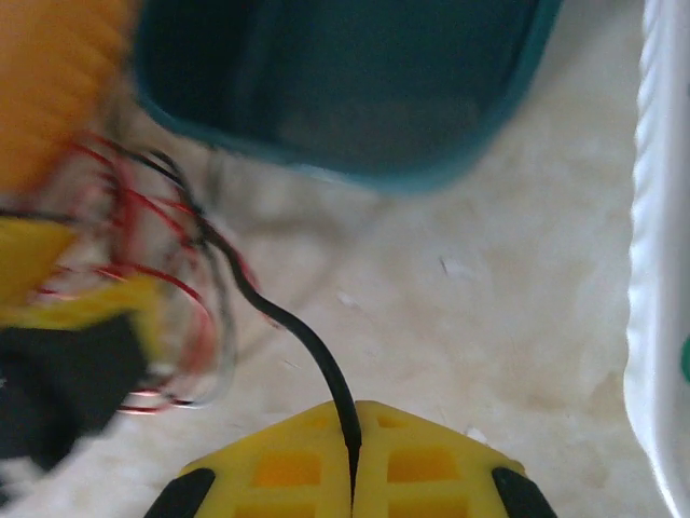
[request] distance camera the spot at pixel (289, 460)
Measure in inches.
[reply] 2.8
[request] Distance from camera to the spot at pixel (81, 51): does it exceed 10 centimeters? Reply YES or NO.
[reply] YES
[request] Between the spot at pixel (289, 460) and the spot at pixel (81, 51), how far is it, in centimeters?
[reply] 26.0
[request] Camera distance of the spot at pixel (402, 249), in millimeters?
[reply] 197
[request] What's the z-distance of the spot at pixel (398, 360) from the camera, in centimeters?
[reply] 19.2
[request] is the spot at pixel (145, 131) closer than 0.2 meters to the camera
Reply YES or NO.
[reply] NO
